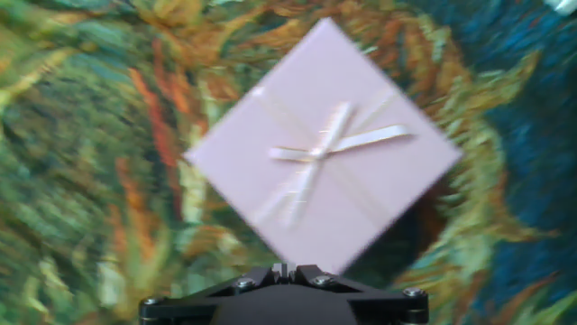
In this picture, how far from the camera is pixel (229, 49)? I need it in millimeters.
~375 mm
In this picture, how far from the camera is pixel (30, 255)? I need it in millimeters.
~383 mm
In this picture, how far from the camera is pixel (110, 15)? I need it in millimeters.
~376 mm
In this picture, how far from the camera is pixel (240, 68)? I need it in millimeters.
~378 mm
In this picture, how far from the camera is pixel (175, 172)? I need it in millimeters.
~381 mm
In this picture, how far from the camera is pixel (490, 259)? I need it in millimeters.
~381 mm
